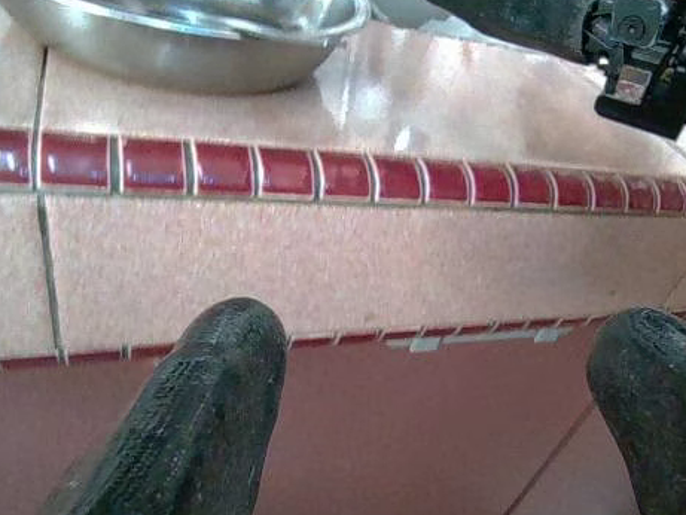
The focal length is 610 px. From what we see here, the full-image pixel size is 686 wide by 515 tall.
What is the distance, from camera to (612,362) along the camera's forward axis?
0.092m

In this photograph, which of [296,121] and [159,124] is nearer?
[159,124]

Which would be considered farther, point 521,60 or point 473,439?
point 473,439

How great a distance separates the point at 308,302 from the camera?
224 millimetres

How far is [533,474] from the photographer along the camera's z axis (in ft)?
1.806

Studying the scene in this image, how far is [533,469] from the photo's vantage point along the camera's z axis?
0.541 meters

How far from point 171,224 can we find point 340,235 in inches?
2.15

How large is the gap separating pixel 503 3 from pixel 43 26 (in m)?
0.138

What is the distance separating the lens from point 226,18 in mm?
266

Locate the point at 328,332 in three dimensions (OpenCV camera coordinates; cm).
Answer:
(-0.6, 3.0, 23.8)

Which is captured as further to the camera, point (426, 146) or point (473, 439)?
point (473, 439)

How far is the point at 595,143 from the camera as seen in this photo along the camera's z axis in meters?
0.269

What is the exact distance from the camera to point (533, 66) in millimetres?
342

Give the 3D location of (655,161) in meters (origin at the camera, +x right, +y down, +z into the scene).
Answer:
(0.147, -0.046, 0.272)

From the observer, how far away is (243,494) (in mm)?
81

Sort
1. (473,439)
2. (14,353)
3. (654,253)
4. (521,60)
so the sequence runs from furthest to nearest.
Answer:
(473,439) > (521,60) > (654,253) > (14,353)

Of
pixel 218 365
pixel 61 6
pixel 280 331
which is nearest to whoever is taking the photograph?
pixel 218 365

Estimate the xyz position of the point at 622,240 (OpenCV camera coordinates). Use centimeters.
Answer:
(12.3, -0.8, 25.5)

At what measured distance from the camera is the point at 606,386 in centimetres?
9.3

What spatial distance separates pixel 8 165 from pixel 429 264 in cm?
13.8

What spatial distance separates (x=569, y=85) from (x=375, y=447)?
0.872 feet

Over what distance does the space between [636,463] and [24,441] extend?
29.3cm
